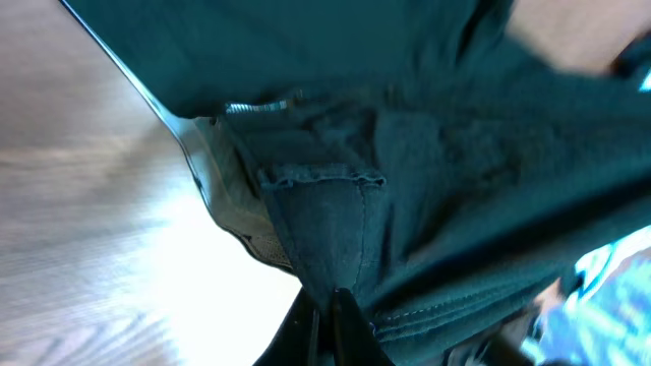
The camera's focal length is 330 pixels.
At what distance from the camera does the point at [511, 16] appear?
The camera sees the point at [511, 16] at a depth of 391 mm.
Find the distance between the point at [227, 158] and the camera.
The point at [227, 158] lies at roughly 276 mm from the camera.
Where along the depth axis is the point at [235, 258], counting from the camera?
The distance from the camera to the point at [235, 258] is 327 mm.
